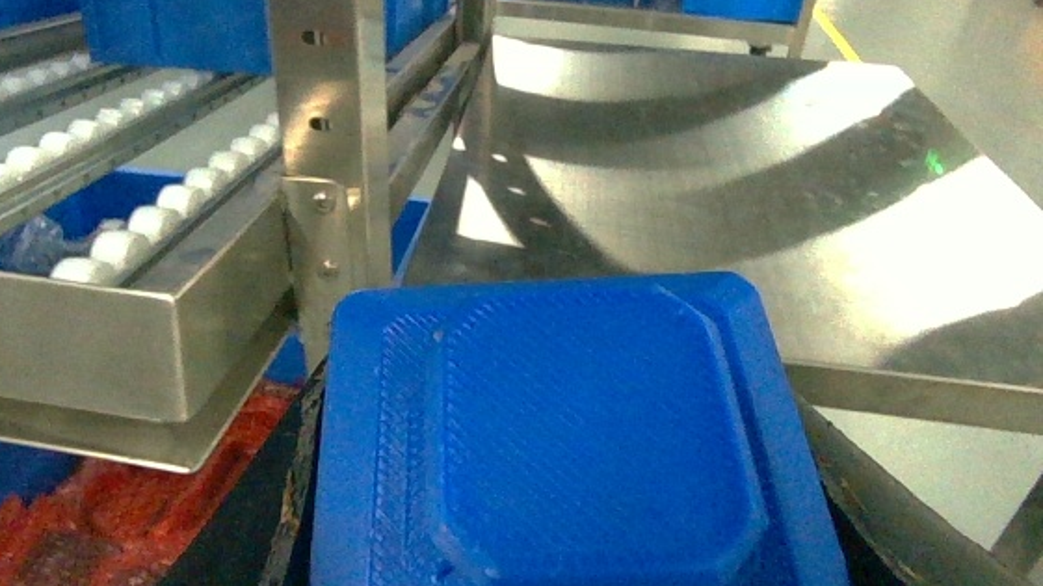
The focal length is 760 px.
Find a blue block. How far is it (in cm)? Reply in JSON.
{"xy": [579, 469], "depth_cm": 6.5}
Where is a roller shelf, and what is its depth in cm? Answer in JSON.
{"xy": [79, 345], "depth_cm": 33.8}
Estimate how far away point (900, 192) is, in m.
0.70
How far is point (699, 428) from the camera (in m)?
0.07
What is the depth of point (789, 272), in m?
0.58
